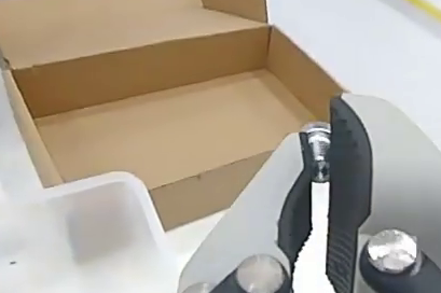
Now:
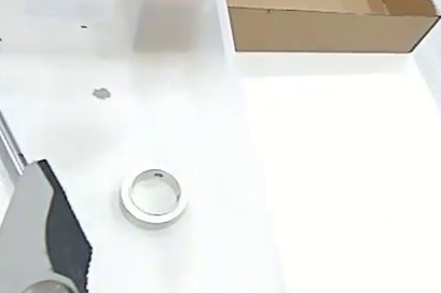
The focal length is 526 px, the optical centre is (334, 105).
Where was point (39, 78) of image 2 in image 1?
out of view
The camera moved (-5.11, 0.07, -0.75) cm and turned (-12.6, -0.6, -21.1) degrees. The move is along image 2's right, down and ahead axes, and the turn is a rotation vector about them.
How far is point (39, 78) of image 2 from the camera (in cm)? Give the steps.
Same point in image 1: out of view, so can't triangulate
Depth by eye ≈ 40.6 cm
